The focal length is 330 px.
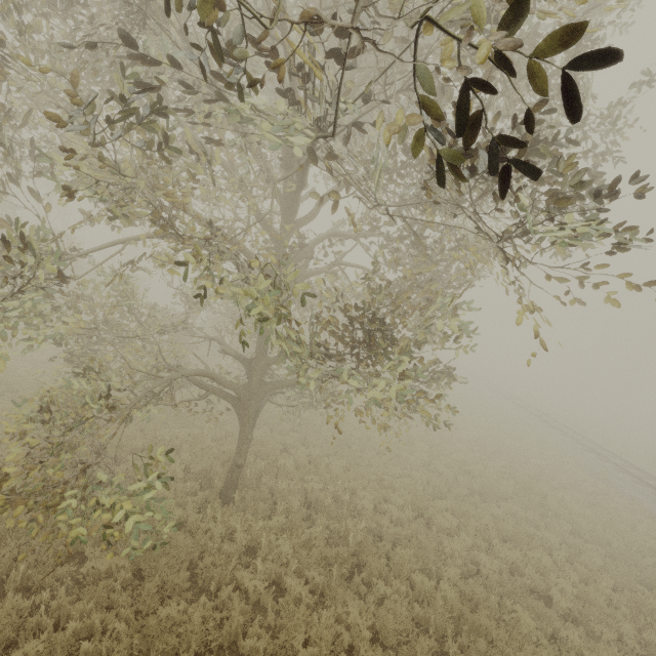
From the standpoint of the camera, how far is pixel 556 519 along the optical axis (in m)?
12.1

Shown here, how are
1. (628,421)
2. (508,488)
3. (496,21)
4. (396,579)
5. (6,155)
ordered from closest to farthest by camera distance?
(496,21) → (6,155) → (396,579) → (508,488) → (628,421)

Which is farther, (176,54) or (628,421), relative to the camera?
(628,421)

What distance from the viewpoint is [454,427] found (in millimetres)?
20109

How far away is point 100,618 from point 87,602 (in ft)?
1.46

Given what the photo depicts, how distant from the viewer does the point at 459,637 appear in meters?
6.82

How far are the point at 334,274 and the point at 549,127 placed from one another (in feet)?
22.5

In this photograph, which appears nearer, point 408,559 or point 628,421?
point 408,559

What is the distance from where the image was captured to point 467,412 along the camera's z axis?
2461 centimetres

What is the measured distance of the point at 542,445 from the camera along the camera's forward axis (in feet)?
68.2

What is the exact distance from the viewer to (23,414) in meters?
5.23

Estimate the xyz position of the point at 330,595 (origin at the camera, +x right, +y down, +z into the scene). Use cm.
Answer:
(6, 577, 709)

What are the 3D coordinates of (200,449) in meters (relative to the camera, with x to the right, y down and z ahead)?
(-4.12, 3.93, 10.60)

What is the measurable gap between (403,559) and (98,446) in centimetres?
723

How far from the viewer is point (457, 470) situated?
561 inches

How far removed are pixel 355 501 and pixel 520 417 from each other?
70.9ft

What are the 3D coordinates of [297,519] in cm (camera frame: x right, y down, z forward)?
(-80, 506, 868)

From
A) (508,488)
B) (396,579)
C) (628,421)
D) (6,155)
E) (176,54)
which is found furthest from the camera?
(628,421)

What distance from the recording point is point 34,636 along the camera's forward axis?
529 centimetres

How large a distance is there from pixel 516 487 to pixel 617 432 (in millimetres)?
23909

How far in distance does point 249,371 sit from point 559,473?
17.2 metres

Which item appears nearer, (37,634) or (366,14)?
(366,14)
